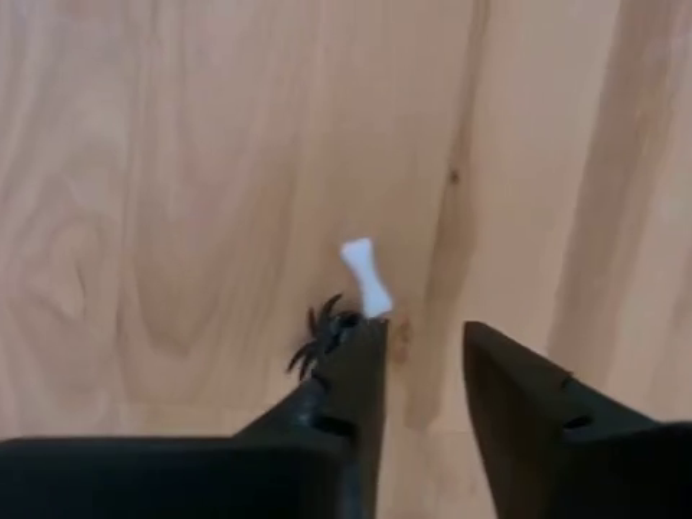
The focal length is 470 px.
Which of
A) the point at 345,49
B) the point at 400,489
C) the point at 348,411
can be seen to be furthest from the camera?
the point at 400,489

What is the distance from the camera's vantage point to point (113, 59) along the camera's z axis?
12.3 centimetres

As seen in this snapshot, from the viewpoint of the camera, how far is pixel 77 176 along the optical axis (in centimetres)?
12.6

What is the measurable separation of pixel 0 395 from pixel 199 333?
0.056m

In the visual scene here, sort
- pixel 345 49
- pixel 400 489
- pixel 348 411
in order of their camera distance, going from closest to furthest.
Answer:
pixel 348 411, pixel 345 49, pixel 400 489

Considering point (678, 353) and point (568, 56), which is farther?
point (678, 353)

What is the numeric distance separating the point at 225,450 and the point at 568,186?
0.134 m

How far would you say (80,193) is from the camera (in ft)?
0.415

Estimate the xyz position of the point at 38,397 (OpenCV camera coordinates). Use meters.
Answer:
(-0.086, 0.039, 0.134)

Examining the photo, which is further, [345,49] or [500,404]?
[345,49]

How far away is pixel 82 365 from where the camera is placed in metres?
0.134

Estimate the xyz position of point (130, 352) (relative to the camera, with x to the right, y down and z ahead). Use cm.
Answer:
(-6.1, 2.6, 13.5)

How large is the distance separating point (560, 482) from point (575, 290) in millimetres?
104

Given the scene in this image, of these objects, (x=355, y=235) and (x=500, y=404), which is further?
(x=355, y=235)

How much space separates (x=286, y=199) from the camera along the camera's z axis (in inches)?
5.20

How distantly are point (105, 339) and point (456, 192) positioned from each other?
0.108 m

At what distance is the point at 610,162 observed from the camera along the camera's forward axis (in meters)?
0.141

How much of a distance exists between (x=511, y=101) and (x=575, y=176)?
0.031m

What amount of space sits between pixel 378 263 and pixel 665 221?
0.094 m

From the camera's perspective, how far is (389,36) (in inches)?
5.02

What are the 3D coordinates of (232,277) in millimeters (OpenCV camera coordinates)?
(-32, 5, 134)

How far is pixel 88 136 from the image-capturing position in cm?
12.5

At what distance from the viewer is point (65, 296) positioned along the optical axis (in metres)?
0.131
